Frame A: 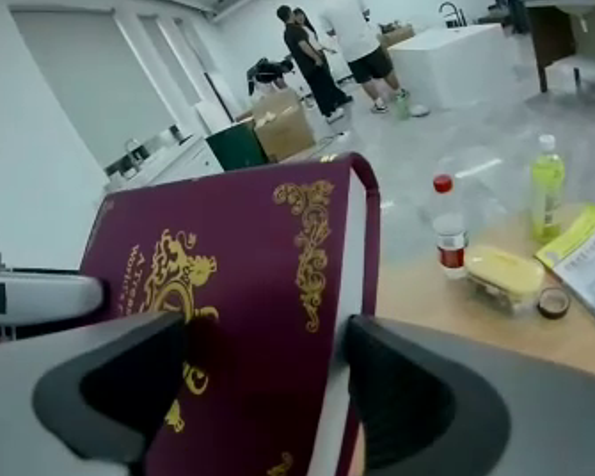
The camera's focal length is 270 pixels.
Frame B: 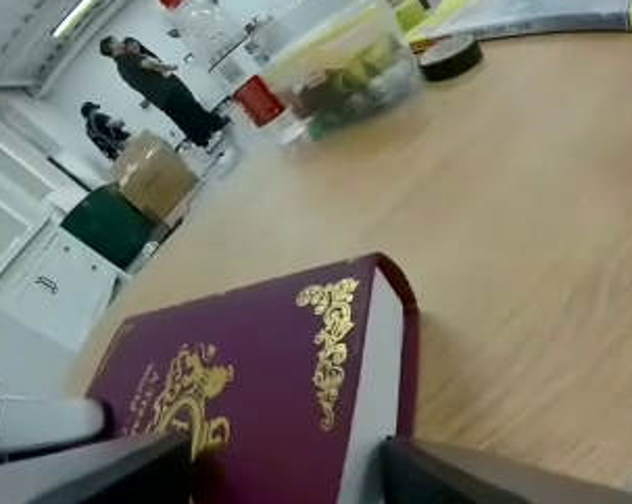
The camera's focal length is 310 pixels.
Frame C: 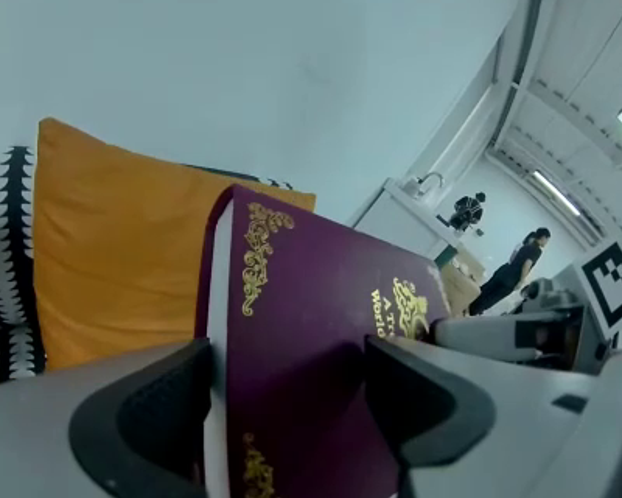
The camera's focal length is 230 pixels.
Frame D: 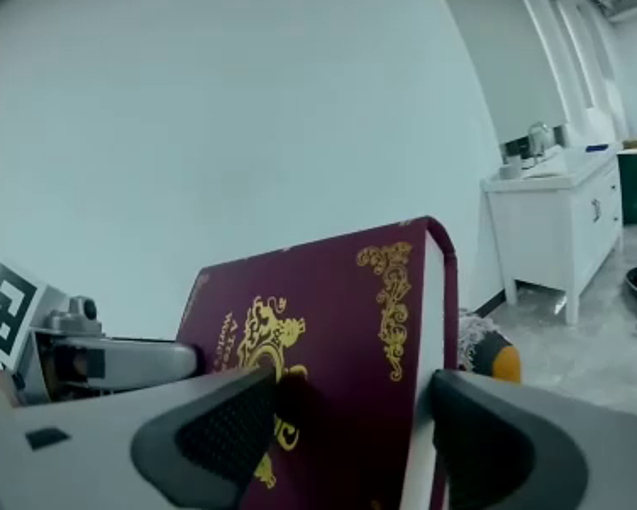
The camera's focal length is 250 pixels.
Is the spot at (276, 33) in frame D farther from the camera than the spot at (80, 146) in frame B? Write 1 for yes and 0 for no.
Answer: 0
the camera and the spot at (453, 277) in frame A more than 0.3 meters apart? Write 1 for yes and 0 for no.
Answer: 1
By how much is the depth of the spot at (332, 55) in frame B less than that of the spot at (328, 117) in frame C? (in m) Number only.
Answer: 0.35
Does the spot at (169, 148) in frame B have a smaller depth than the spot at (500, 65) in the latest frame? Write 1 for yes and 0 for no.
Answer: 0
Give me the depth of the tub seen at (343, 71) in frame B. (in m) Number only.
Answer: 0.26
